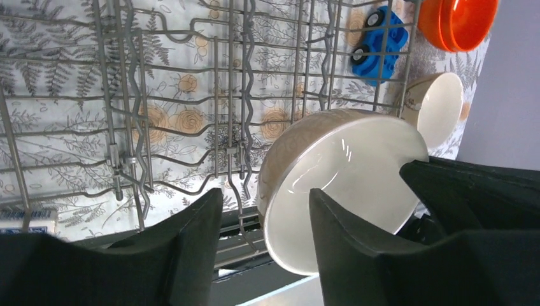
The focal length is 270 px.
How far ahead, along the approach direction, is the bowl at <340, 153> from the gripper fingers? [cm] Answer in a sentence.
The axial distance from the jaws to the bowl at <340, 153> is 3.9 cm.
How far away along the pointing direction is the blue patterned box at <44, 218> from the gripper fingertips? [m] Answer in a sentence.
The gripper's remaining advance to be level with the blue patterned box at <44, 218> is 0.028 m.
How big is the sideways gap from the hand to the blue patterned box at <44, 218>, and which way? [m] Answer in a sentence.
Seen from the wrist camera, the blue patterned box at <44, 218> is offset from the fingertips by 0.196 m to the left.
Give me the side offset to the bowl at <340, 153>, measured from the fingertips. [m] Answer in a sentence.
The left/right displacement of the bowl at <340, 153> relative to the tool tip is 0.049 m to the right.
